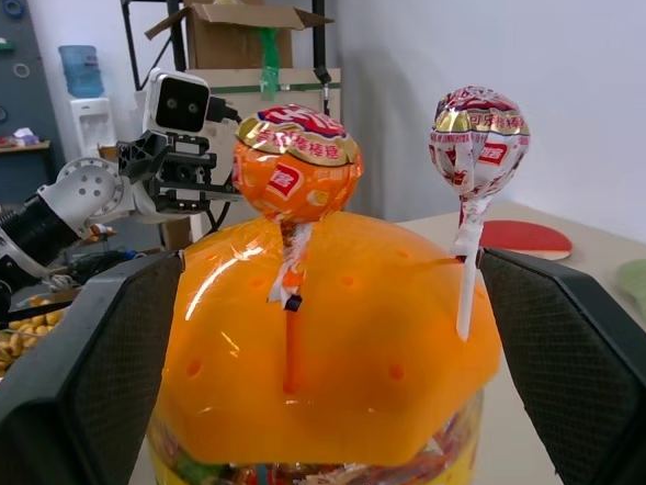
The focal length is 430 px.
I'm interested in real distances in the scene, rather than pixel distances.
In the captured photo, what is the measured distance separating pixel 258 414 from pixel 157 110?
0.286 metres

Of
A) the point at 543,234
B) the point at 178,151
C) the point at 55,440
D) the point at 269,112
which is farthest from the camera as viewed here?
the point at 543,234

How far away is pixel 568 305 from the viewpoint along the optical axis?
0.071 m

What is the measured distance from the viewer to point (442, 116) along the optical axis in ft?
0.409

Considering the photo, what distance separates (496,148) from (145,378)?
0.339 feet

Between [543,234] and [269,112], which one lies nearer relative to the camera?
[269,112]

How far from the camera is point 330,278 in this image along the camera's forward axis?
0.131 meters

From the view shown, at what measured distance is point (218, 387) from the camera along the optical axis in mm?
115

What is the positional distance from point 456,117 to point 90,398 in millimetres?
109

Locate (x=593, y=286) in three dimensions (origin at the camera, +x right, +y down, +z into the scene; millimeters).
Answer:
(46, 7, 74)

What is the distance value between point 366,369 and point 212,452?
47 millimetres

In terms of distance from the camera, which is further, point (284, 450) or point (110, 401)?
point (284, 450)

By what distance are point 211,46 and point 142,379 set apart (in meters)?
1.107

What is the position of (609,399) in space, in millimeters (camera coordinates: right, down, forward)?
(41, 23, 62)

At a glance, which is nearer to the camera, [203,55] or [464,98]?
[464,98]

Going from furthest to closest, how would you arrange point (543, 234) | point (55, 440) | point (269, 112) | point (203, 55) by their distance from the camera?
point (203, 55) → point (543, 234) → point (269, 112) → point (55, 440)

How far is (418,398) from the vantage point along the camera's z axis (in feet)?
0.372

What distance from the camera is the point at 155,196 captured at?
32.6cm

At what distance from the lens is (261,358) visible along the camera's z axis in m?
0.117

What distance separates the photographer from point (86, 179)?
36.0 centimetres

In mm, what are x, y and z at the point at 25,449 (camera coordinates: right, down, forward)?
(-38, 27, 55)

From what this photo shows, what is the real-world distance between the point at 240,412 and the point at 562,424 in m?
0.074

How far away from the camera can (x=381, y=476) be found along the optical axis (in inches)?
4.80
